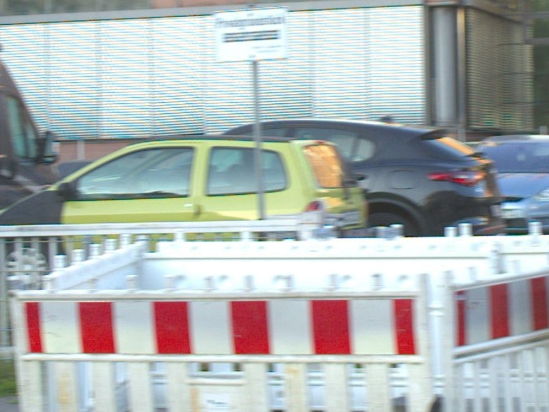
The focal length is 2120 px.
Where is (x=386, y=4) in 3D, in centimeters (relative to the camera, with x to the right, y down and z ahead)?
(272, -485, 5135)

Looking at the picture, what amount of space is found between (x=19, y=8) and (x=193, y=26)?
487cm

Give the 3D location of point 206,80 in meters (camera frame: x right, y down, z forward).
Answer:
(-1.69, -3.12, 52.84)

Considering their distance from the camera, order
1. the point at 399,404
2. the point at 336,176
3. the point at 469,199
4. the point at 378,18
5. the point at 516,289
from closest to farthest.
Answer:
the point at 516,289 → the point at 399,404 → the point at 336,176 → the point at 469,199 → the point at 378,18

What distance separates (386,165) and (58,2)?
34679 millimetres

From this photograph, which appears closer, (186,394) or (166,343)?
(166,343)

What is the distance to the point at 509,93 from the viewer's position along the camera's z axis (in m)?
54.5

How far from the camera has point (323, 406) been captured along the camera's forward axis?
12282 millimetres

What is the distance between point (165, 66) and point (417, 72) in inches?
256

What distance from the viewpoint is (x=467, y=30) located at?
168 feet

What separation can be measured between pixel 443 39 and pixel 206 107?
244 inches

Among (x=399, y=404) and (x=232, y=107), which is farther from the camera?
(x=232, y=107)

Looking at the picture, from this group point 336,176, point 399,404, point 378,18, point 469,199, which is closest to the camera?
point 399,404

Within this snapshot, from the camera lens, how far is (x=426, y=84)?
168ft

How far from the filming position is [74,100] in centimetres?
5393

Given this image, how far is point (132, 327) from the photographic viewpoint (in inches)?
394

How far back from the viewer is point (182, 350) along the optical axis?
9931 mm

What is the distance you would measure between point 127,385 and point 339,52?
132 ft

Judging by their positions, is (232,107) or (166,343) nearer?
(166,343)

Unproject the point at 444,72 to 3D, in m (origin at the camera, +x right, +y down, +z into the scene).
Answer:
(4.09, -3.19, 51.15)

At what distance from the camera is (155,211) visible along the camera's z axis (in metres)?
18.4

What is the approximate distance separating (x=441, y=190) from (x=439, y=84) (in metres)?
31.1

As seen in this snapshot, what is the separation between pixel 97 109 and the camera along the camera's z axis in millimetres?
53754
